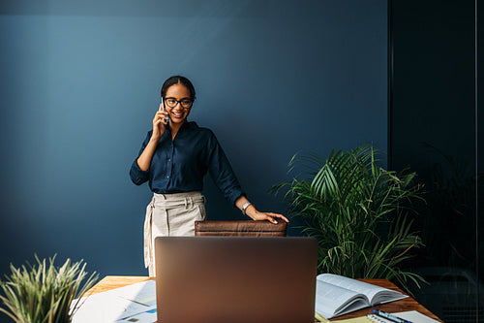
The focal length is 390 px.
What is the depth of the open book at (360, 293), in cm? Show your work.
Edge pixels: (315, 291), (408, 297)
Actual size: about 33.2 cm
Size in pixels = sqrt((408 - 315)^2 + (297 - 291)^2) = 93 px
Depth = focal length * actual size / size in pixels = 390 * 33.2 / 93 = 139.2 cm
